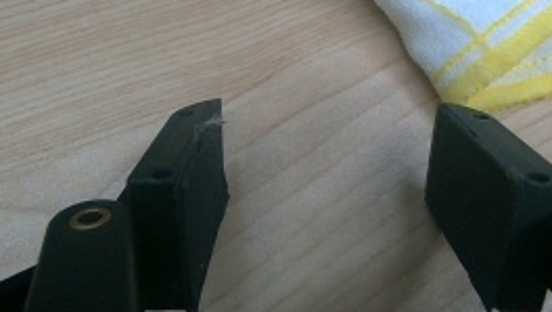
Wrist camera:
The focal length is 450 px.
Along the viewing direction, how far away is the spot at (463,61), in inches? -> 4.4 in
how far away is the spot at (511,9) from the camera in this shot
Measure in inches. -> 4.6 in
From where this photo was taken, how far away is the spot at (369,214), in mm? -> 104 mm
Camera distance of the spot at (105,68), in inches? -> 4.8 in
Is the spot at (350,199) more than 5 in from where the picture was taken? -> No
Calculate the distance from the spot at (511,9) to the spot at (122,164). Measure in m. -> 0.108 m
